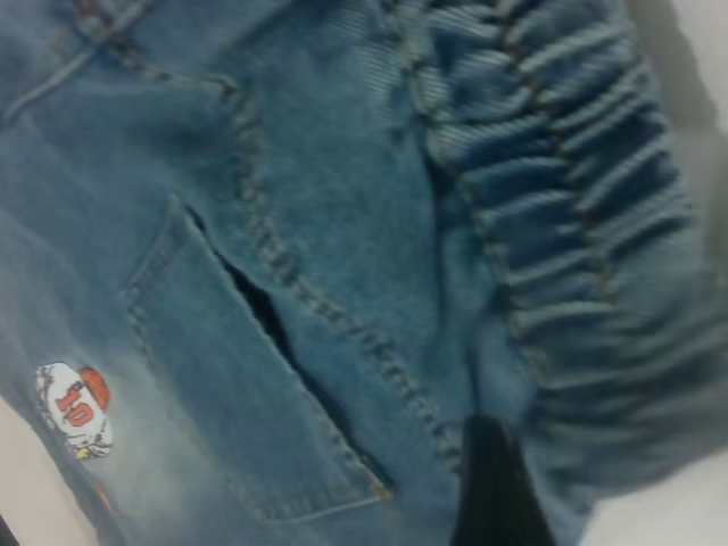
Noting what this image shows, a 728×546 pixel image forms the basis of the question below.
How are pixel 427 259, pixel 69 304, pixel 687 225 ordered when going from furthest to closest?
1. pixel 69 304
2. pixel 427 259
3. pixel 687 225

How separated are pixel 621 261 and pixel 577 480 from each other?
46 mm

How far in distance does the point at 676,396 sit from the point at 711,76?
59 millimetres

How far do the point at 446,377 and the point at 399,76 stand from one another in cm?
7.5

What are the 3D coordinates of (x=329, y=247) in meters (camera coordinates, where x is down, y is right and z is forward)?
(-0.008, -0.007, 0.177)

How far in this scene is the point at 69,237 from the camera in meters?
0.311

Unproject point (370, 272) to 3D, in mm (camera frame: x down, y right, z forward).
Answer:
(-2, 3, 172)

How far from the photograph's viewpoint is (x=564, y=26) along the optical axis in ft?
0.397

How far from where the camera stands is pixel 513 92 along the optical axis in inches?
5.10

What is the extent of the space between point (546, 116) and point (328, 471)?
15.8 cm

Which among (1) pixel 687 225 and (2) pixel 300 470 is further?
(2) pixel 300 470

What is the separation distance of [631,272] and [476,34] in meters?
0.053

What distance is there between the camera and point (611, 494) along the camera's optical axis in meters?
0.097

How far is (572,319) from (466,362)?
0.119 ft

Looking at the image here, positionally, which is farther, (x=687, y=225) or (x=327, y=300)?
(x=327, y=300)

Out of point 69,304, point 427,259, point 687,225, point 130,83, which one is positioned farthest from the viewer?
point 69,304

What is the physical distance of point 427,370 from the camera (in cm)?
18.0

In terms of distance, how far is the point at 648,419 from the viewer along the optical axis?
131 millimetres

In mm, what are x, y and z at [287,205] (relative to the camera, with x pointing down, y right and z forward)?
(-20, -19, 183)

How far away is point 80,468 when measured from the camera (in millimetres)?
439

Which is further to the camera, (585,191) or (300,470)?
(300,470)

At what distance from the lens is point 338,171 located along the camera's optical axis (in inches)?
6.62

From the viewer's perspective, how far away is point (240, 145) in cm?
19.4
